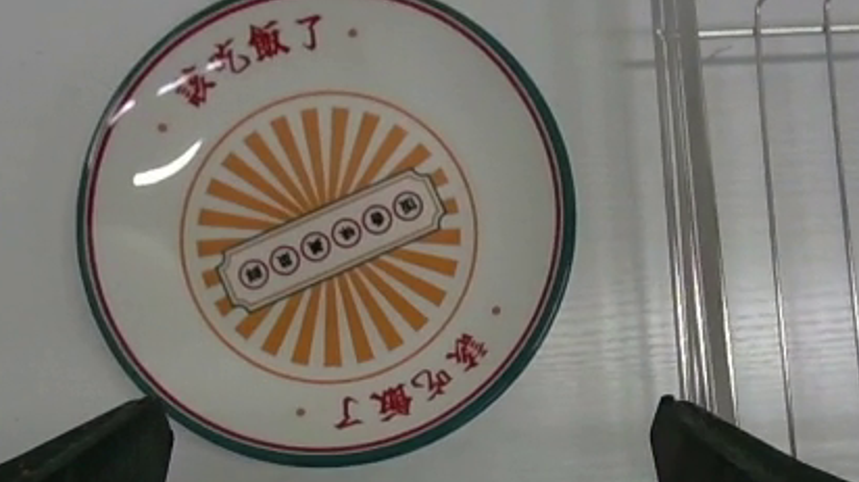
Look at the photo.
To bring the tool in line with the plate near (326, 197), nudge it left.
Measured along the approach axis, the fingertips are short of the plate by 17.9 cm.
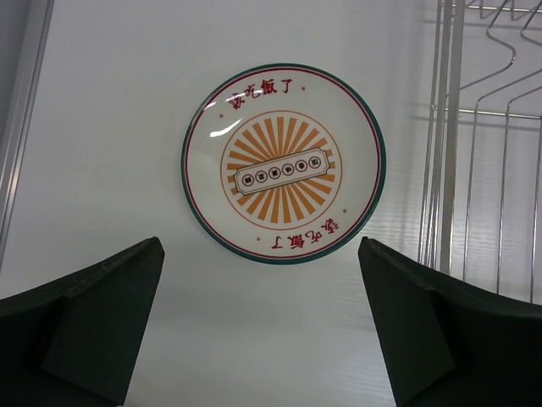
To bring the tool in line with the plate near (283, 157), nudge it right.
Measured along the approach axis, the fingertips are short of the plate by 17.5 cm.
